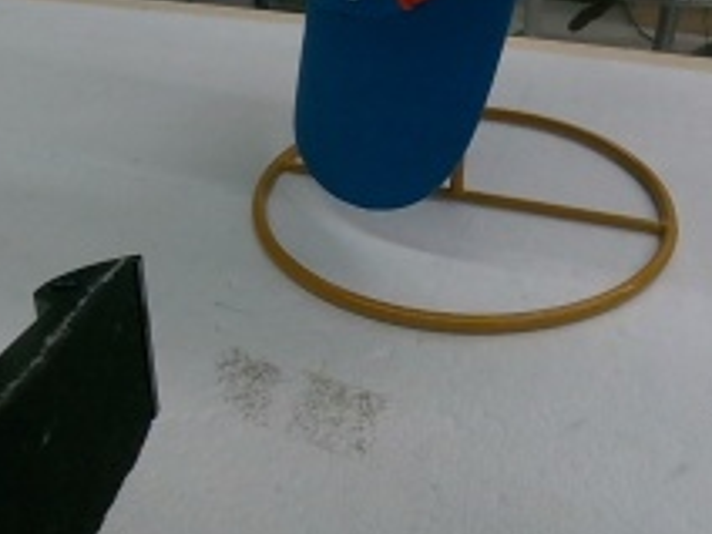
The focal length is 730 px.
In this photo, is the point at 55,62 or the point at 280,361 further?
the point at 55,62

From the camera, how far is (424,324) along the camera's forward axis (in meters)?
0.22

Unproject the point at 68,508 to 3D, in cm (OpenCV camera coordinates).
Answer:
(-3.0, 2.5, 7.7)

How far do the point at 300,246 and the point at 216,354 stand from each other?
0.06m

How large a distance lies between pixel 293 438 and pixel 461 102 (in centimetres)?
10.7

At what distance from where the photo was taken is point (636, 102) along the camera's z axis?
1.176 feet

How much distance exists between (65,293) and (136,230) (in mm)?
193

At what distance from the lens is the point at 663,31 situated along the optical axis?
1062mm

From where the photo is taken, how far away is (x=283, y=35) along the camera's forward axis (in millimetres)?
448

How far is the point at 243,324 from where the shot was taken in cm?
22.6

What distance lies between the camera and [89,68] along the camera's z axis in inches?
16.07

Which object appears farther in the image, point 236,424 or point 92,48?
point 92,48

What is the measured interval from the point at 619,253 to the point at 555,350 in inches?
2.35

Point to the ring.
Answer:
(475, 307)

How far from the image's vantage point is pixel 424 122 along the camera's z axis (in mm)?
218

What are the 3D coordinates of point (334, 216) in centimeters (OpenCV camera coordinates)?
(-0.8, -1.9, 27.6)

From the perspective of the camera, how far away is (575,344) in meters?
0.22

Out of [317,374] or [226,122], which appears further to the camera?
[226,122]
